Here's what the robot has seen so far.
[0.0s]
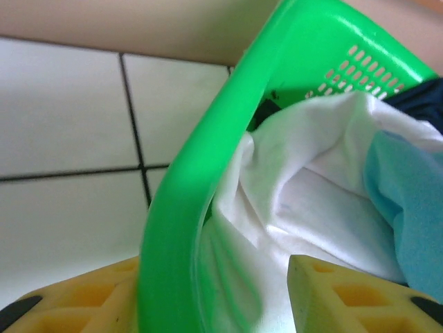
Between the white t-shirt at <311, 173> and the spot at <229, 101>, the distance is 4.0 inches.
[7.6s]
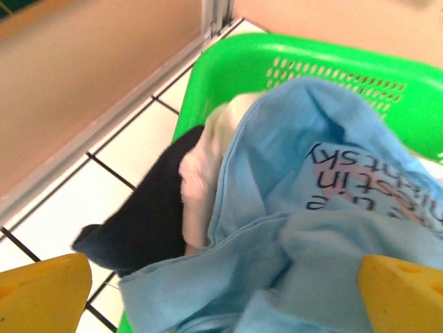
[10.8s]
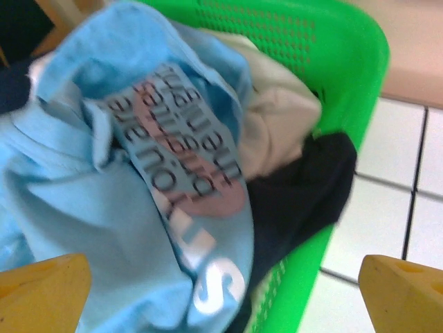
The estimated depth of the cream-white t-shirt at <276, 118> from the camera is 8.4 inches.
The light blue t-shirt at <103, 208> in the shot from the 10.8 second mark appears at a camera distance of 5.6 inches.
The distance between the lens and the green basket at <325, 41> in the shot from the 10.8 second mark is 9.6 inches.
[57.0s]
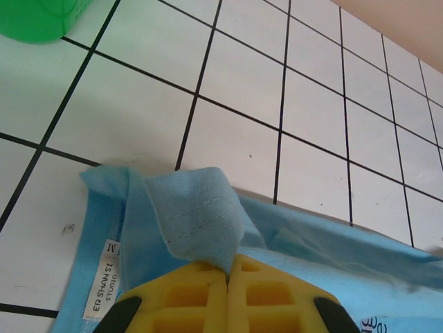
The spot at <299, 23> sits 15.4 inches from the camera.
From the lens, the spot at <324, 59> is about 15.2 inches away.
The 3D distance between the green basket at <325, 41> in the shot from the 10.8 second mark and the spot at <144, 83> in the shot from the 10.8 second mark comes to 6.6 inches.
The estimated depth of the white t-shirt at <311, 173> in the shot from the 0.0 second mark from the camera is 7.3 inches.
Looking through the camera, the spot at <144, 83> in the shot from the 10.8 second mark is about 7.0 inches away.
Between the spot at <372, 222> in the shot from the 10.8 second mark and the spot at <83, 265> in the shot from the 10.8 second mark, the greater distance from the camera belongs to the spot at <372, 222> in the shot from the 10.8 second mark.
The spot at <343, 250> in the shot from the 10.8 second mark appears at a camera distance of 9.7 inches.
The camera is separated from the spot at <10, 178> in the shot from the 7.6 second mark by 10.3 inches.
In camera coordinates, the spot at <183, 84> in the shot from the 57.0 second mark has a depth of 10.5 inches.
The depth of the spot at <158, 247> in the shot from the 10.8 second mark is 5.8 inches.
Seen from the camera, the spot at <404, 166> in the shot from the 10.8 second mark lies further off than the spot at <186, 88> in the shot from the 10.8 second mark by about 3.3 inches.
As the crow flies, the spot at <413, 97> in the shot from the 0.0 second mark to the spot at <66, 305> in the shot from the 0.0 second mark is 10.2 inches.
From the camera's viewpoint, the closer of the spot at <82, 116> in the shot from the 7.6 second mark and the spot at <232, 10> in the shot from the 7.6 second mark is the spot at <82, 116> in the shot from the 7.6 second mark.
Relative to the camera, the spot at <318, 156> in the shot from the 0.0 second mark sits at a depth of 7.3 inches.
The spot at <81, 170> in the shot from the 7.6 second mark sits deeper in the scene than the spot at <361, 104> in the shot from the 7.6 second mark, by 4.4 inches.
